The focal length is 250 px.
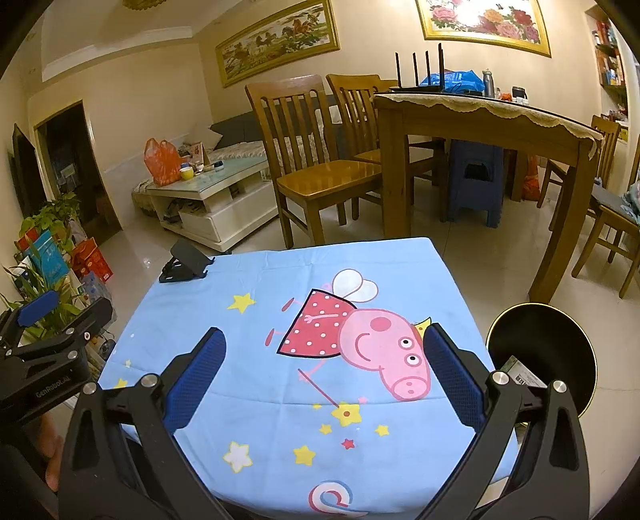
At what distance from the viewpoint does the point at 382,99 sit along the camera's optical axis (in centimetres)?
67.9

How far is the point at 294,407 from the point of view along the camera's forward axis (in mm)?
239

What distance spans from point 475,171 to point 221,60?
345.8cm

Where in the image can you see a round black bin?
(559, 352)

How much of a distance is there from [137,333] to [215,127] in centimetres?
348.0

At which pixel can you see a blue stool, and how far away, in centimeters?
[475,176], 120.4 centimeters

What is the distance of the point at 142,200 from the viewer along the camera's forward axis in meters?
2.231

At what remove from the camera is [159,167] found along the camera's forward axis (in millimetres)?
1534

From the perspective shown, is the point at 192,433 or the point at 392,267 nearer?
the point at 192,433

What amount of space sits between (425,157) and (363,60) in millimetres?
1521

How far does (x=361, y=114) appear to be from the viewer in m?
1.243

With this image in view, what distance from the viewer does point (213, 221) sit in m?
1.306

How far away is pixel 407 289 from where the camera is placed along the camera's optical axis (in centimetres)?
36.7

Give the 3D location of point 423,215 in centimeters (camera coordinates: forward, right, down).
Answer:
(150.4, 66.1, -27.5)

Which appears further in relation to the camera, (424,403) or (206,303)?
(206,303)

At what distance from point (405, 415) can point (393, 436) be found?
27mm

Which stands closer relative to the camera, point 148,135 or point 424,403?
point 424,403

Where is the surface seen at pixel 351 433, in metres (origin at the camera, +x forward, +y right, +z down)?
(0.205, 0.030, 0.181)

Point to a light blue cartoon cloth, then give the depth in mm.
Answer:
(279, 319), 357 mm

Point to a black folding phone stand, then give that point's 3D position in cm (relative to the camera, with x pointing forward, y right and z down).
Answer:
(186, 263), at (47.0, -29.3, 1.5)

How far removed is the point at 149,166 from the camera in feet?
4.958
